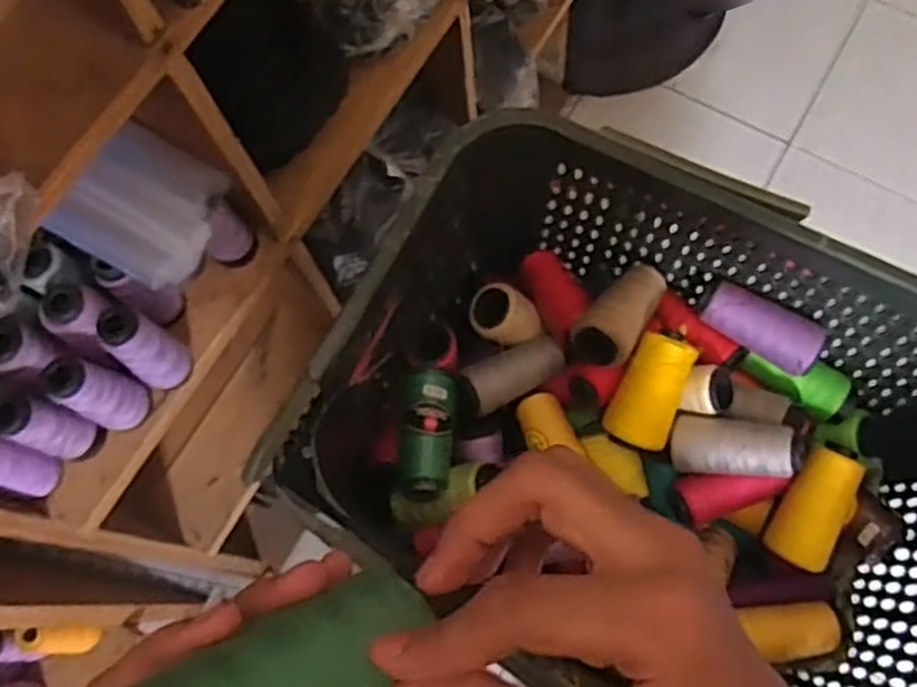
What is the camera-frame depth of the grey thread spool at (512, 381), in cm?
77.3
